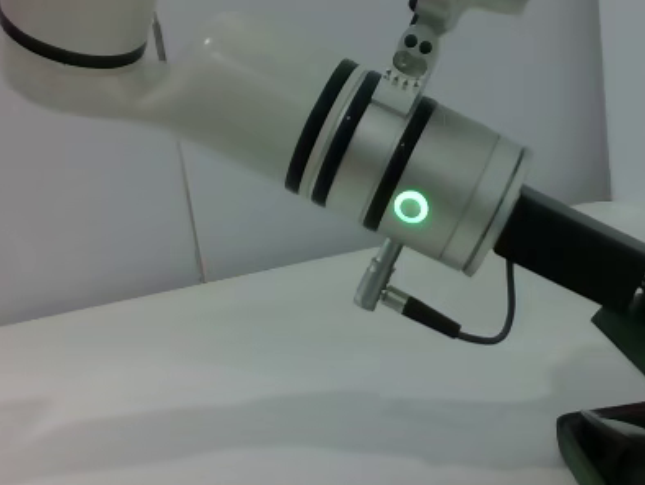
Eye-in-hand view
In camera coordinates, the spot at (506, 43) has a depth of 84 cm.
The distance between the lens and the spot at (596, 362) is 56 cm.
The spot at (521, 466) lies at roughly 46 cm from the camera.
